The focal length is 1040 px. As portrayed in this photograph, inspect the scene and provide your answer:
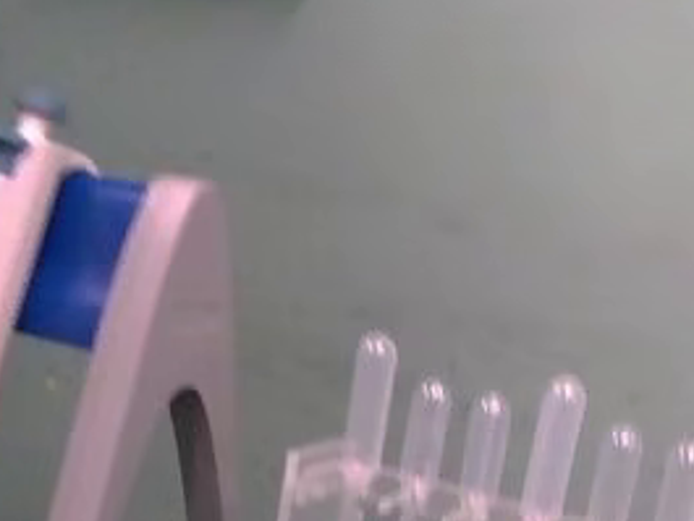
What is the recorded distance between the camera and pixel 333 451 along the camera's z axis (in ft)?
1.220

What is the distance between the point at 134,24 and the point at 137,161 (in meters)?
0.116

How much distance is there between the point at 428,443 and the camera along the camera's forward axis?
1.165ft

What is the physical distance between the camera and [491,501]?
0.343 meters

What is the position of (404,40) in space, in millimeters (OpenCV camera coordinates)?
(46, -166, 815)

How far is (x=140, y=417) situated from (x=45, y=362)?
2.082ft

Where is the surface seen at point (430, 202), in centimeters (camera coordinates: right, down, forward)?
(6.5, -4.3, 80.2)

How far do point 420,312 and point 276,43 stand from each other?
9.93 inches

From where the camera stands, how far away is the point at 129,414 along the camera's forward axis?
15.43 inches

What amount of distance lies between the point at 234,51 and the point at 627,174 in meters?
0.355

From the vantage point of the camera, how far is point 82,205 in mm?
434

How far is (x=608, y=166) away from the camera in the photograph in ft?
2.385

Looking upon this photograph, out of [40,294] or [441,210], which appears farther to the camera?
[441,210]

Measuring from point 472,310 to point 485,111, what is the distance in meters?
0.148

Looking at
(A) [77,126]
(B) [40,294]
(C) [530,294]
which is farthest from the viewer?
(A) [77,126]

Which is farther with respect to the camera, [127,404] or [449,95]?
[449,95]

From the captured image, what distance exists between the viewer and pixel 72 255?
0.430 meters

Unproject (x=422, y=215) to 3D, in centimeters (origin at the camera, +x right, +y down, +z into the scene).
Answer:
(5.9, -3.4, 80.6)

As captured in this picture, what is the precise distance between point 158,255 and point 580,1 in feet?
1.477

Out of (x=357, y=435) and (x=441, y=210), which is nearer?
(x=357, y=435)

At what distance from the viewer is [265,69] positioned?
884 millimetres

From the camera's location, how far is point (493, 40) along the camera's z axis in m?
0.776

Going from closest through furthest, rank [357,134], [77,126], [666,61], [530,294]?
1. [666,61]
2. [530,294]
3. [357,134]
4. [77,126]
